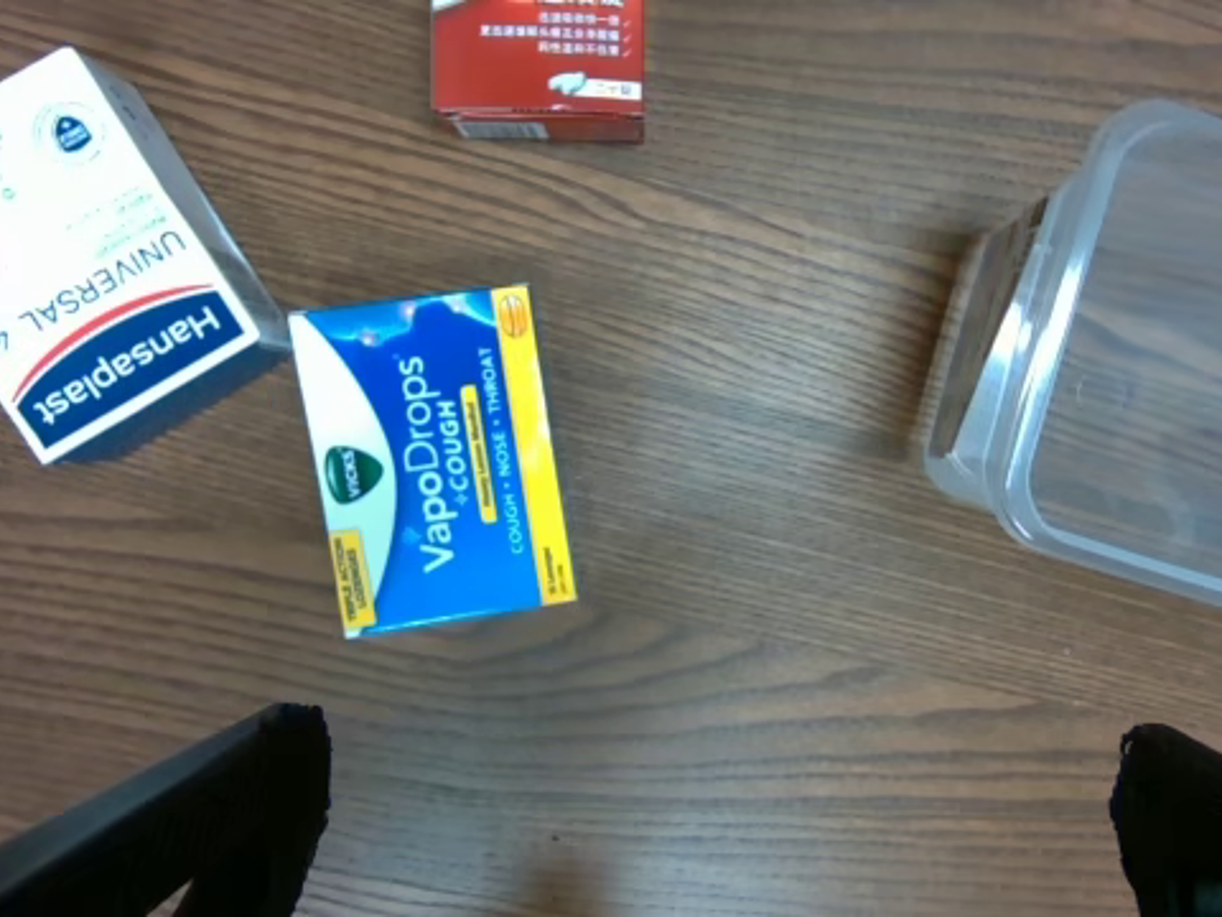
- est. length of the blue-yellow box at (x=418, y=368): 4 inches
- object width the blue-yellow box at (x=418, y=368): 3 inches
- est. distance the blue-yellow box at (x=418, y=368) to the red box at (x=538, y=59): 4 inches
